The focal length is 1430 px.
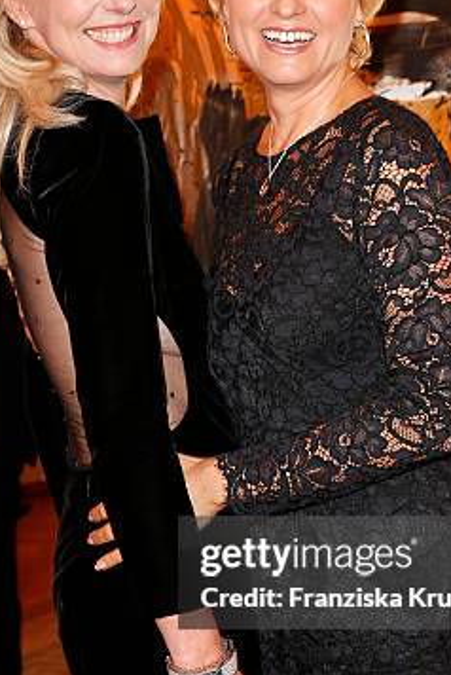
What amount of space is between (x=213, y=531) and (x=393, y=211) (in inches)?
17.3

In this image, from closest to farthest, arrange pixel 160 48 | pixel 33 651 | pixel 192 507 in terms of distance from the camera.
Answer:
pixel 192 507 < pixel 160 48 < pixel 33 651

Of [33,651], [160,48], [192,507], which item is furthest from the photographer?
[33,651]

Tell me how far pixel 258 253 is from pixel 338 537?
370 mm

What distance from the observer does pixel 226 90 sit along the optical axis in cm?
301

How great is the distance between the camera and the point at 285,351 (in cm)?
176

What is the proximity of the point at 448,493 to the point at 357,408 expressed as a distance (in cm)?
18

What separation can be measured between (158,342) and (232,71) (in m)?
1.52

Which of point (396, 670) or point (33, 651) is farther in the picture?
point (33, 651)

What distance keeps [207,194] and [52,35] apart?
4.45ft

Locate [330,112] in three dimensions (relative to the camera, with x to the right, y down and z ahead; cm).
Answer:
(14, -29, 184)

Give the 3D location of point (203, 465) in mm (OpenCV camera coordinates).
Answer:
(-27, 157, 1749)

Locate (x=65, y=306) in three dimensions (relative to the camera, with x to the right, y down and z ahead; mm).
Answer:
(-176, -34, 1575)

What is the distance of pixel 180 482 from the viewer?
159 cm

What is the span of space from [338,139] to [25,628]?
4.10 m

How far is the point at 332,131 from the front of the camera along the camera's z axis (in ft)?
5.85

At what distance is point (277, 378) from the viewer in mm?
1778

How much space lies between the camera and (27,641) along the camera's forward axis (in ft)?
17.5

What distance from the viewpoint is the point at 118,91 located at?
1.83m

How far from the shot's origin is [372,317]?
5.63ft

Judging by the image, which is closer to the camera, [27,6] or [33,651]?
[27,6]

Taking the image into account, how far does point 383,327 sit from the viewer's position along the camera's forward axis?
66.0 inches

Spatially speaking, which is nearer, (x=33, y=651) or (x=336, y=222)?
(x=336, y=222)
